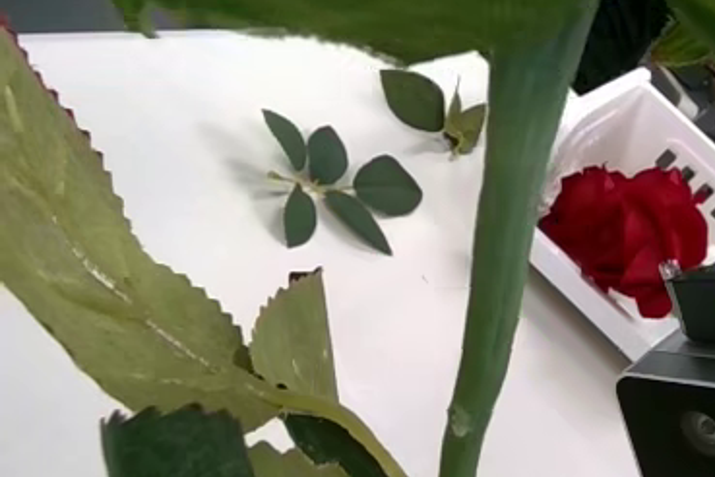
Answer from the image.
(1) In standard pixel coordinates, does the red flower at (615, 231) have a smaller x-coordinate than the leaf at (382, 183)?
Solution: no
(2) In a swap of the leaf and the red flower at (615, 231), is the red flower at (615, 231)'s trip across the image toward the right or left?
Solution: left
